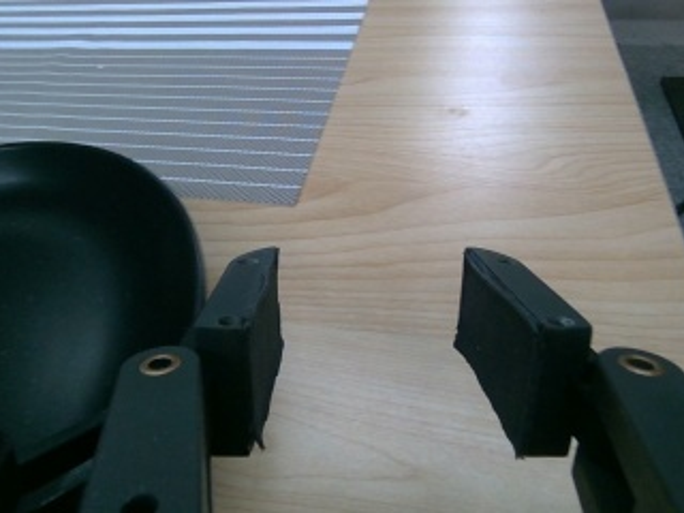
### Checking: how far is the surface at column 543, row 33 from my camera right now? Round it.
0.31 meters

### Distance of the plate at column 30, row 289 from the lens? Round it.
0.19 meters

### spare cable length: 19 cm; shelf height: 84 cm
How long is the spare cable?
The spare cable is 19 cm long.

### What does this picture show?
It shows an open black gripper above a wooden table, beside a dark round dish and a striped grey mat.

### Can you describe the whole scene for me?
Two dark gripper fingers reach in over a light wood-grain tabletop, with nothing held between them. A round, dark dish sits on the left, partly cut off by the edge of the photo. Behind it lies a silvery striped mat, and a bit of grey floor shows past the table's edge at the upper right.

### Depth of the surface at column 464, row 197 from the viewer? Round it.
0.22 meters

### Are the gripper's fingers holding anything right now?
No, there is nothing between the fingers.

